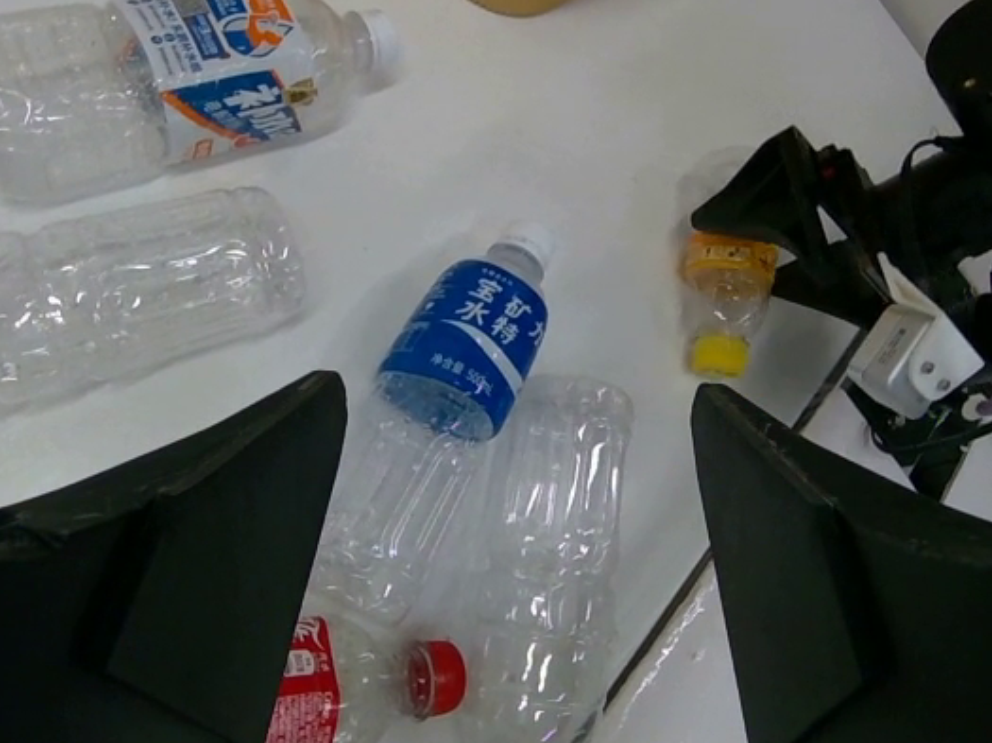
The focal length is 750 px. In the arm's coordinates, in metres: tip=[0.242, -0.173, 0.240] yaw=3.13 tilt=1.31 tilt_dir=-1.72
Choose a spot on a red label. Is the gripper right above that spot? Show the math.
Red label: at (303, 728)
Going straight down, the gripper lands at: (302, 517)
Offset right in the picture ~ 0.002 m
Offset up in the picture ~ -0.080 m
Picture right, in the arm's axes = (cos(yaw), sin(yaw)) = (cos(3.13), sin(3.13)) = (-1.000, 0.012)
Picture up, in the arm's axes = (-sin(yaw), cos(yaw)) = (-0.012, -1.000)
Move = offset right * picture right + offset up * picture up = 0.002 * (-1.000, 0.012) + (-0.080) * (-0.012, -1.000) = (-0.001, 0.080) m
New position = tip + move = (0.242, -0.173) + (-0.001, 0.080) = (0.241, -0.093) m
Distance to move = sqrt((-0.001)**2 + 0.080**2) = 0.080 m
Lined up (within 0.02 m)? 0.080 >= 0.02, so no
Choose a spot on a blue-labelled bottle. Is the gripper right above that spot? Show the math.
Blue-labelled bottle: at (458, 363)
Going straight down, the gripper lands at: (302, 517)
Offset right in the picture ~ 0.048 m
Offset up in the picture ~ 0.063 m
Picture right, in the arm's axes = (cos(yaw), sin(yaw)) = (cos(3.13), sin(3.13)) = (-1.000, 0.012)
Picture up, in the arm's axes = (-sin(yaw), cos(yaw)) = (-0.012, -1.000)
Move = offset right * picture right + offset up * picture up = 0.048 * (-1.000, 0.012) + 0.063 * (-0.012, -1.000) = (-0.049, -0.062) m
New position = tip + move = (0.242, -0.173) + (-0.049, -0.062) = (0.193, -0.235) m
Distance to move = sqrt((-0.049)**2 + (-0.062)**2) = 0.079 m
Lined up (within 0.02 m)? 0.079 >= 0.02, so no
